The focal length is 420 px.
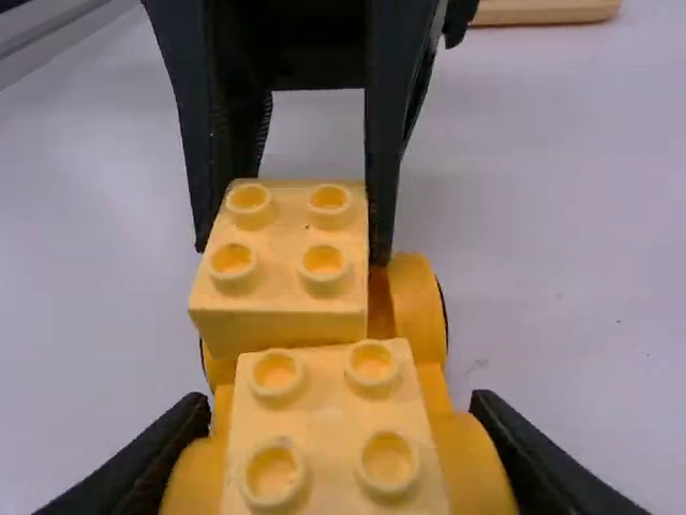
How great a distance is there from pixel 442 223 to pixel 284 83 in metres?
0.08

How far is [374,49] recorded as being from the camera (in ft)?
0.28

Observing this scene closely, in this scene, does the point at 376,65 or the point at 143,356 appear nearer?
the point at 376,65

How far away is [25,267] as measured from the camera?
6.37 inches

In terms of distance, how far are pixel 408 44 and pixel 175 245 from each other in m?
0.12

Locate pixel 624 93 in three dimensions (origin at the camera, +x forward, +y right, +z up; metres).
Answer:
(0.244, 0.164, 0.099)

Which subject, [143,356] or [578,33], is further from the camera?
[578,33]

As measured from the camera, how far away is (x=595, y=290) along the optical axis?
0.446ft

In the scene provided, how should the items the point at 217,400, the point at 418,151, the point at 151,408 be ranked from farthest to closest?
the point at 418,151 > the point at 151,408 > the point at 217,400

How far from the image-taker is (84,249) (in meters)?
0.17

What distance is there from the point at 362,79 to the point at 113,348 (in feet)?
0.39

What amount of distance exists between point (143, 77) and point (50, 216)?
0.580ft

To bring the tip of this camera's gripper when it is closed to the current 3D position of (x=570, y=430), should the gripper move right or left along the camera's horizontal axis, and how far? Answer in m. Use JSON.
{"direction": "right", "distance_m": 0.055}

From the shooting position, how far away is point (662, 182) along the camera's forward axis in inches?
6.95

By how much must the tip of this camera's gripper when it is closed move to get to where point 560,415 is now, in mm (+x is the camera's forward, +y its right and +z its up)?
(11, 54, -4)

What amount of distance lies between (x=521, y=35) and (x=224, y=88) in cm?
32.3

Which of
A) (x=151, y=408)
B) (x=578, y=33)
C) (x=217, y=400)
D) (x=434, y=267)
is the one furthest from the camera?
(x=578, y=33)

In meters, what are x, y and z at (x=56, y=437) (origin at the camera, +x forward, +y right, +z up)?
(0.110, -0.076, -0.046)

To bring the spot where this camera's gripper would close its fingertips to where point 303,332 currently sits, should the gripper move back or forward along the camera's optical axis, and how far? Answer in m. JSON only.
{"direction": "back", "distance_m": 0.021}

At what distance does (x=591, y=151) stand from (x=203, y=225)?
0.19 m

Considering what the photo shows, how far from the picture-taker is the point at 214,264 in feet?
0.25

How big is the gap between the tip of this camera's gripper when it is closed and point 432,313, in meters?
0.03

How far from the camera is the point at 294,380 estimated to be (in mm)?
65

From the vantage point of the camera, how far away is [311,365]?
0.07 m

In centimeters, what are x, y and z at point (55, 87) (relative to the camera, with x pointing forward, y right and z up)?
(30.9, -21.5, 13.0)

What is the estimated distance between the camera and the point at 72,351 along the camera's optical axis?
0.13 meters
